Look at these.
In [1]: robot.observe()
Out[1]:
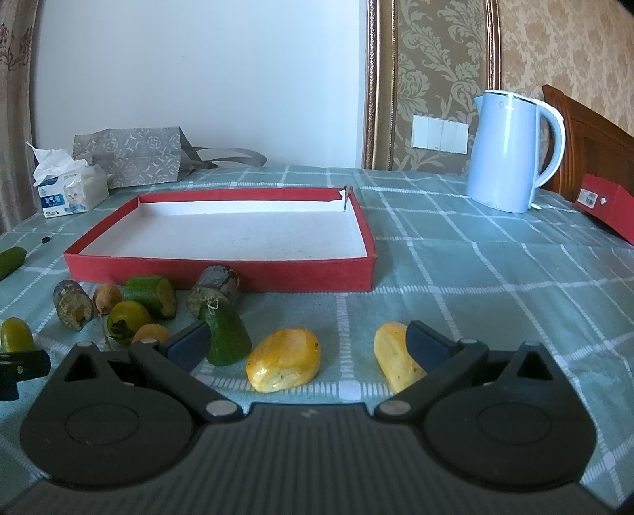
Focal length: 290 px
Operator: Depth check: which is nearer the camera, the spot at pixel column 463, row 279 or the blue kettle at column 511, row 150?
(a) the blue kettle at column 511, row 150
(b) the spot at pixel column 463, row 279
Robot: b
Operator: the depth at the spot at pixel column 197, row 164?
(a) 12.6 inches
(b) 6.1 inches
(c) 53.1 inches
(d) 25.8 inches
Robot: d
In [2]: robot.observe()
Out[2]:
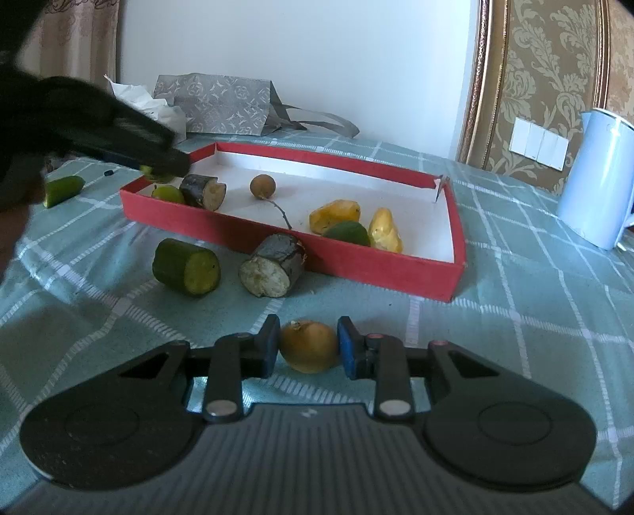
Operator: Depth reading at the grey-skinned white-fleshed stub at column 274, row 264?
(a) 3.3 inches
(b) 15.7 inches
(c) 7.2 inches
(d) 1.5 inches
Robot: c
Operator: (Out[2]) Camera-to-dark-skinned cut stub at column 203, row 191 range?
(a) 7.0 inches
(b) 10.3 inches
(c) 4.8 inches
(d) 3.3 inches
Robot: b
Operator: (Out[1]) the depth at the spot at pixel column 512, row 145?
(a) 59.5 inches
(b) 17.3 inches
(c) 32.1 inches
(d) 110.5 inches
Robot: b
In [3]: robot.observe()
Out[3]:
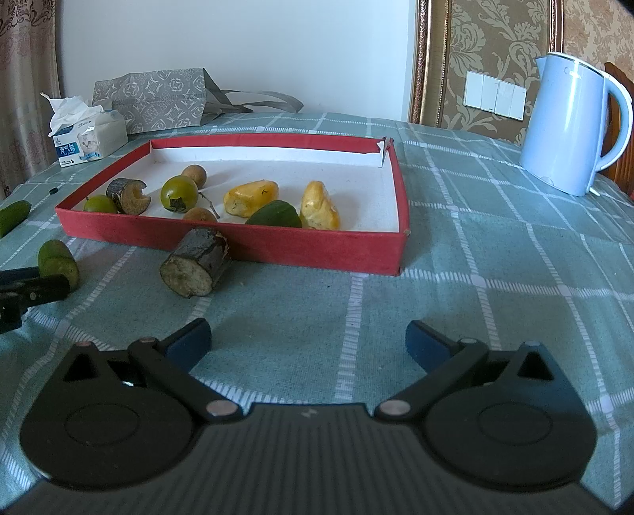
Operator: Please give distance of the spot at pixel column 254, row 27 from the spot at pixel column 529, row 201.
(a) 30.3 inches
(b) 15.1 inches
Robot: a
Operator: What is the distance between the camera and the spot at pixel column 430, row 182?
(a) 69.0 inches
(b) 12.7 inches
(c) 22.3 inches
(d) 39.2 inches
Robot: b
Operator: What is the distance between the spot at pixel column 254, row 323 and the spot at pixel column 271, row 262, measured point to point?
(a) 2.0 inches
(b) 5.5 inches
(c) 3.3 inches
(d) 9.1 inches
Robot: a
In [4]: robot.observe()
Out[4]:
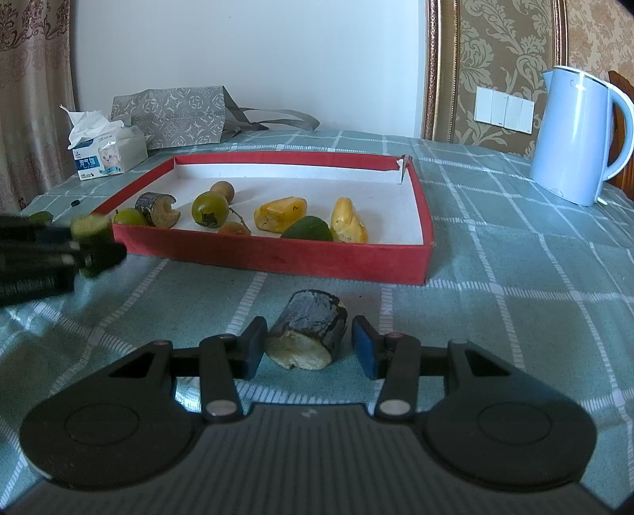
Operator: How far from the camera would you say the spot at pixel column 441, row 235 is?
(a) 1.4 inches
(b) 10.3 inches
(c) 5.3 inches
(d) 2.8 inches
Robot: b
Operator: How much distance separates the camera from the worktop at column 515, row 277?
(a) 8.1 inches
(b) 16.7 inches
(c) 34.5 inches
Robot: a
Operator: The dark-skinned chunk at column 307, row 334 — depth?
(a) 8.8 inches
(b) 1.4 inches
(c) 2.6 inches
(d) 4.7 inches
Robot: d
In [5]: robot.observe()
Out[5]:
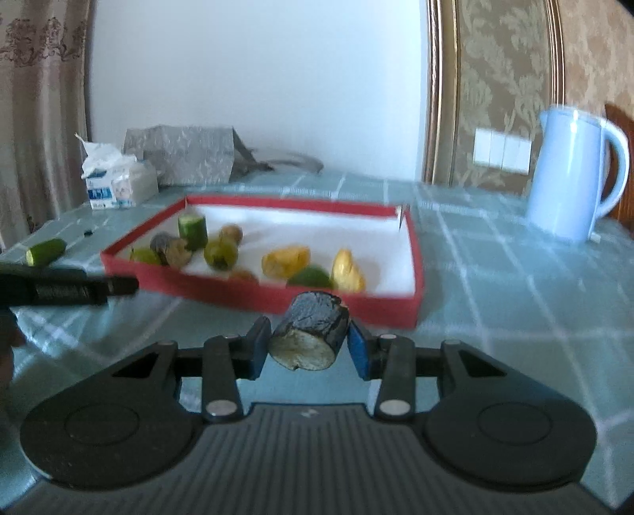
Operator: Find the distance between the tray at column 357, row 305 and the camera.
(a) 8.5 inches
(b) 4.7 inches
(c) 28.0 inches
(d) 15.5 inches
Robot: a
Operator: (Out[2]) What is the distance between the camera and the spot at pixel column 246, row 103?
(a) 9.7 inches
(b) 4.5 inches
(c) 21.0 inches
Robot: c
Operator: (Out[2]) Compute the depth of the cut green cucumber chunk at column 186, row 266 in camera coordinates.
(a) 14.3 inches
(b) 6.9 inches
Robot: b
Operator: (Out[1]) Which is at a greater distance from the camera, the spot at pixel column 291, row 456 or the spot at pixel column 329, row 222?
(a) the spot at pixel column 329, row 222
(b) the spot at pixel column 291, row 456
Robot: a
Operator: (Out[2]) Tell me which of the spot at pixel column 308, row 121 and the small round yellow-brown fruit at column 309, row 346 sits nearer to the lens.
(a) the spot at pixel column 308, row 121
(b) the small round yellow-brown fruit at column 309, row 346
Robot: b
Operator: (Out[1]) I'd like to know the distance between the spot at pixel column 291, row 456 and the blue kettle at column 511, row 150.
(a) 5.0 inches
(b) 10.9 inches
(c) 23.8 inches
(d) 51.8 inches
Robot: c
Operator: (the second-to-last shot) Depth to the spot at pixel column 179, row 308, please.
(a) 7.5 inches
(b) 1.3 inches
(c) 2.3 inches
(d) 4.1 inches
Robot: a
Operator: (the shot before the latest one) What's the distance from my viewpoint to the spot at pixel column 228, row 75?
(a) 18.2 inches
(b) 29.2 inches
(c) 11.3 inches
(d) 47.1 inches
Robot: b
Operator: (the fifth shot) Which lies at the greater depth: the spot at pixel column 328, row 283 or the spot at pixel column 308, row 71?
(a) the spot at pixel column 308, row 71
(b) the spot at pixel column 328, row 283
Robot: a
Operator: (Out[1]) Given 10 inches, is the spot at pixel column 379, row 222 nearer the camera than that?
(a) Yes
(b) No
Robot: b
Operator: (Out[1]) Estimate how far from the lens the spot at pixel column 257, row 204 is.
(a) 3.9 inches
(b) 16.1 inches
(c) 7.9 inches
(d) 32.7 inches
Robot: b
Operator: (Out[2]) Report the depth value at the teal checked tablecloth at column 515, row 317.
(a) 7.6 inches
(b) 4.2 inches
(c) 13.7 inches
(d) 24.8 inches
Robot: a
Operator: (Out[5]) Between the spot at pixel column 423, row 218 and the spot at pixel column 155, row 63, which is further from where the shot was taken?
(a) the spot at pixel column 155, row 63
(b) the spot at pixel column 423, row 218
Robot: a
